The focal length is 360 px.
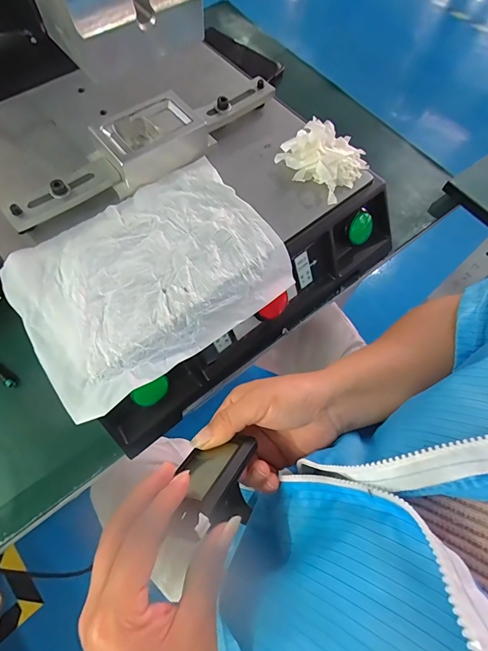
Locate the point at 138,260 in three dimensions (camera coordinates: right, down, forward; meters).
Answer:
(-0.099, -0.061, 0.333)

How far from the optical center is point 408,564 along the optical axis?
0.559 feet

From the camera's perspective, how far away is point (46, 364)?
295 millimetres

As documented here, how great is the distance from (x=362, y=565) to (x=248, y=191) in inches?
12.88

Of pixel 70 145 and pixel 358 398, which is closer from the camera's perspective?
pixel 358 398

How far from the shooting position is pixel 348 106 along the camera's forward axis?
0.55m

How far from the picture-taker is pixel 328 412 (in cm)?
28.2

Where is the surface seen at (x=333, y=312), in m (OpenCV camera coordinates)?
(0.152, -0.022, 0.603)

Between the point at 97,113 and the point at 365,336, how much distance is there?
0.93 metres

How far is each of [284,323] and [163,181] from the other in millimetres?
201

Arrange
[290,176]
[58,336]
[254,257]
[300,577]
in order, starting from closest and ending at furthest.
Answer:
[300,577]
[58,336]
[254,257]
[290,176]

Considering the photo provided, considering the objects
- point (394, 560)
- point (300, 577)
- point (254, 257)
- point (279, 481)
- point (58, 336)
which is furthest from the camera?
point (254, 257)

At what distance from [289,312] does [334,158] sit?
6.64 inches

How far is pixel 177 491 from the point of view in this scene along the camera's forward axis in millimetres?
226

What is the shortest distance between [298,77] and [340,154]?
1.041 feet

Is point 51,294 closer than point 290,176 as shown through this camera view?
Yes

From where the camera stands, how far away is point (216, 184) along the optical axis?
37.1cm

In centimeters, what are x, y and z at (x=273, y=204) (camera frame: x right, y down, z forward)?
(3.1, -12.4, 36.4)

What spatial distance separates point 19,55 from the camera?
16.84 inches

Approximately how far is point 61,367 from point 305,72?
0.58 metres

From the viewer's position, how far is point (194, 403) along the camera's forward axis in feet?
1.24

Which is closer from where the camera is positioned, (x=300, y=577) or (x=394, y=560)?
(x=394, y=560)

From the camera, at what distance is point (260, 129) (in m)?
0.41
